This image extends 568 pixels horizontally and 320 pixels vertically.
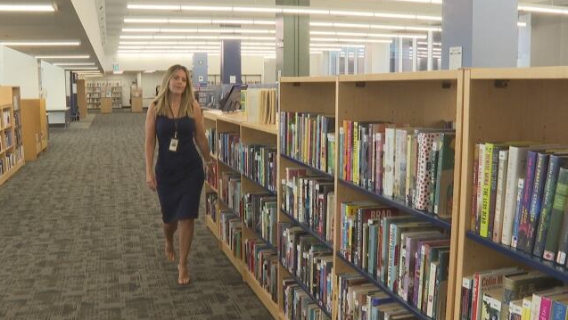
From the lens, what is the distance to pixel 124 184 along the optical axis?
847 cm

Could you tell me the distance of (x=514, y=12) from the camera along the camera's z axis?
421cm

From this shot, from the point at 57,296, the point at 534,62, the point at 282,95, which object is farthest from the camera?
the point at 534,62

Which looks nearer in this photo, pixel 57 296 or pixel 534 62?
pixel 57 296

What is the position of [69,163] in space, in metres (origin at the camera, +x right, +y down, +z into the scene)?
(-4.14, 0.07, 10.76)

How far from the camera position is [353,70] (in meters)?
26.6

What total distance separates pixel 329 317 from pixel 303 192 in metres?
0.69

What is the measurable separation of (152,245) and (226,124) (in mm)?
1367

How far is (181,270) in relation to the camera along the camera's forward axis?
4.28 meters

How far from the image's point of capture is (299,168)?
11.2ft

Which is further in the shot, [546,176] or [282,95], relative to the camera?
[282,95]

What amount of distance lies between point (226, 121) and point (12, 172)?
6158 millimetres

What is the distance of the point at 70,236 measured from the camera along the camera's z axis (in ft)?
18.5

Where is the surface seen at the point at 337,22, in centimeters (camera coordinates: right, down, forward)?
(140, -360, 1455)

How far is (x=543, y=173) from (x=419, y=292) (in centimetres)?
73

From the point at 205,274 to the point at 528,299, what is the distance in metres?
3.36

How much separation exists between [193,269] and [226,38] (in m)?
14.0

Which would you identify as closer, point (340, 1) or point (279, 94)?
point (279, 94)

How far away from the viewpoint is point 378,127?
2.26 metres

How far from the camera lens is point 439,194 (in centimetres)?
184

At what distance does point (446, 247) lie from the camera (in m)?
1.91

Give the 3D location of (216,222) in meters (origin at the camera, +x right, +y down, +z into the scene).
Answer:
(-0.68, 0.62, 5.53)

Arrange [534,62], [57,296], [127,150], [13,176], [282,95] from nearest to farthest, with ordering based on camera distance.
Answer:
1. [282,95]
2. [57,296]
3. [13,176]
4. [127,150]
5. [534,62]
